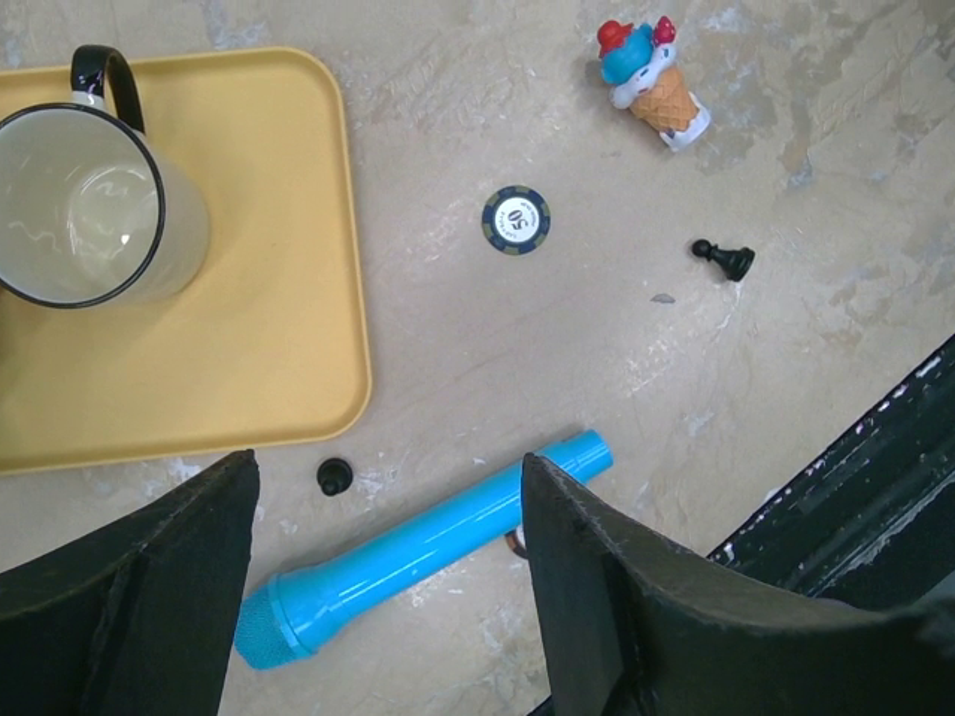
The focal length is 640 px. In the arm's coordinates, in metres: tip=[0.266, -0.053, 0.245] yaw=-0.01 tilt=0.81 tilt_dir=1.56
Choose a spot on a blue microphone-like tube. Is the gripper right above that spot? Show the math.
Blue microphone-like tube: at (309, 600)
Going straight down, the gripper lands at: (404, 391)
Offset right in the image ≈ -0.049 m
Offset up in the image ≈ -0.110 m
Image right, in the arm's axes = (cos(yaw), sin(yaw)) = (cos(-0.01), sin(-0.01)) = (1.000, -0.010)
Image up, in the arm's axes = (-sin(yaw), cos(yaw)) = (0.010, 1.000)
Move = offset right × image right + offset up × image up = -0.049 × (1.000, -0.010) + (-0.110) × (0.010, 1.000) = (-0.050, -0.110) m
Target = tip + move = (0.266, -0.053) + (-0.050, -0.110) = (0.216, -0.163) m
Length of the move = √((-0.050)² + (-0.110)²) = 0.121 m
Lined up (within 0.02 m)? 0.121 ≥ 0.02, so no
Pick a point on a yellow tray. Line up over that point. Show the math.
Yellow tray: at (226, 369)
Going straight down, the gripper lands at: (404, 391)
Offset right in the image ≈ -0.103 m
Offset up in the image ≈ 0.013 m
Image right, in the arm's axes = (cos(yaw), sin(yaw)) = (cos(-0.01), sin(-0.01)) = (1.000, -0.010)
Image up, in the arm's axes = (-sin(yaw), cos(yaw)) = (0.010, 1.000)
Move = offset right × image right + offset up × image up = -0.103 × (1.000, -0.010) + 0.013 × (0.010, 1.000) = (-0.103, 0.014) m
Target = tip + move = (0.266, -0.053) + (-0.103, 0.014) = (0.163, -0.039) m
Length of the move = √((-0.103)² + 0.014²) = 0.104 m
Lined up before moving (within 0.02 m)? 0.104 ≥ 0.02, so no
